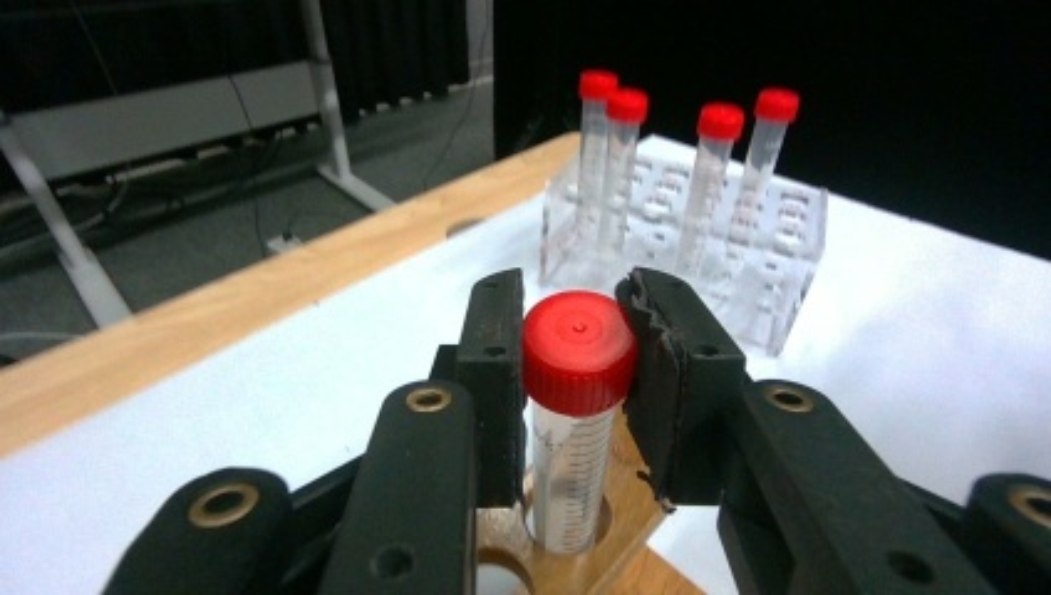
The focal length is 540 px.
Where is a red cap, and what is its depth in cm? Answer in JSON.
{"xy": [578, 340], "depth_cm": 8.2}
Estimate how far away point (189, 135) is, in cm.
142.9
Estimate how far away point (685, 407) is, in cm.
7.3
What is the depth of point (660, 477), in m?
0.078
